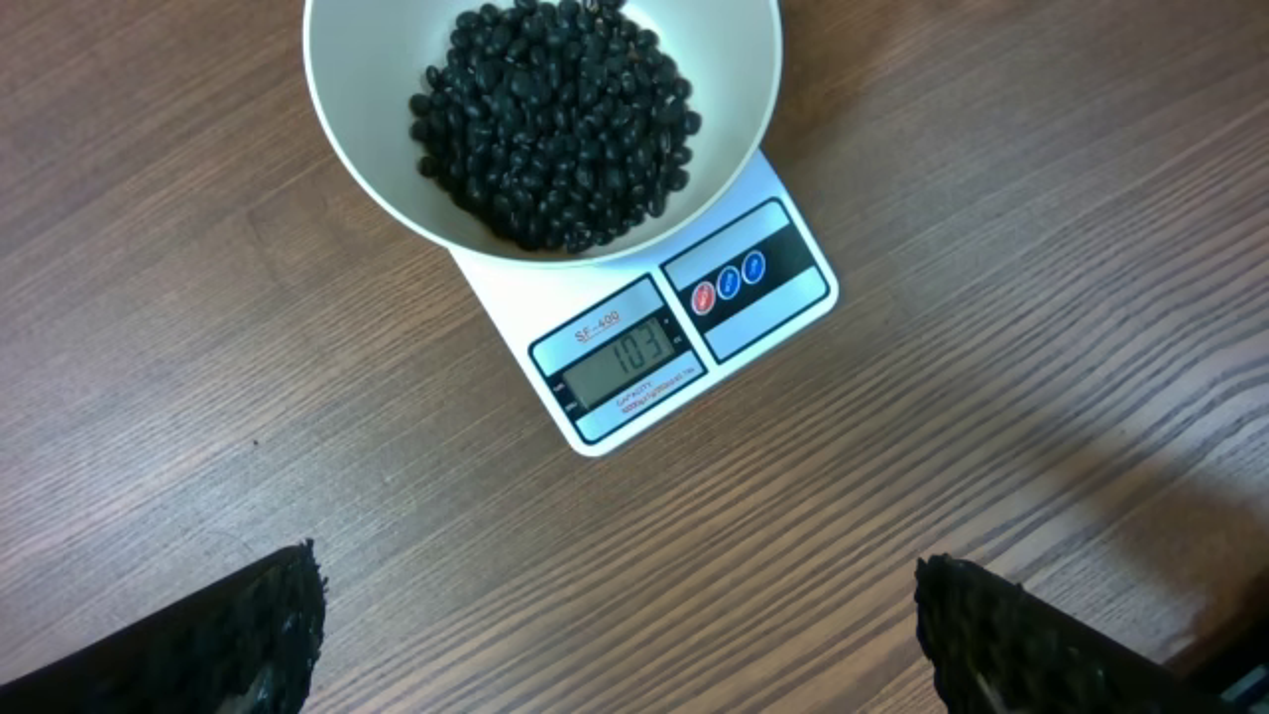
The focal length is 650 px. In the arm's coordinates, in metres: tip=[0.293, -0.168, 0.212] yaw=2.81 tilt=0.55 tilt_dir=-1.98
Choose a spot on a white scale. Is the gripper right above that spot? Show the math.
White scale: pixel (631, 330)
Spot straight below the gripper: (612, 468)
Offset right in the image ~ 0.008 m
Offset up in the image ~ 0.066 m
Image right, in the arm's axes = (cos(yaw), sin(yaw)) = (cos(2.81), sin(2.81)) = (-0.946, 0.326)
Image up, in the arm's axes = (-sin(yaw), cos(yaw)) = (-0.326, -0.946)
Move = offset right * image right + offset up * image up = 0.008 * (-0.946, 0.326) + 0.066 * (-0.326, -0.946) = (-0.029, -0.060) m
New position = tip + move = (0.293, -0.168) + (-0.029, -0.060) = (0.264, -0.228) m
Distance to move = sqrt((-0.029)**2 + (-0.060)**2) = 0.067 m
Lined up (within 0.02 m)? 0.067 >= 0.02, so no
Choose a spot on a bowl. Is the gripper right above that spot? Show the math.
Bowl: pixel (377, 40)
Spot straight below the gripper: (612, 468)
Offset right in the image ~ -0.097 m
Offset up in the image ~ 0.173 m
Image right, in the arm's axes = (cos(yaw), sin(yaw)) = (cos(2.81), sin(2.81)) = (-0.946, 0.326)
Image up, in the arm's axes = (-sin(yaw), cos(yaw)) = (-0.326, -0.946)
Move = offset right * image right + offset up * image up = -0.097 * (-0.946, 0.326) + 0.173 * (-0.326, -0.946) = (0.035, -0.195) m
New position = tip + move = (0.293, -0.168) + (0.035, -0.195) = (0.328, -0.363) m
Distance to move = sqrt(0.035**2 + (-0.195)**2) = 0.198 m
Lined up (within 0.02 m)? 0.198 >= 0.02, so no
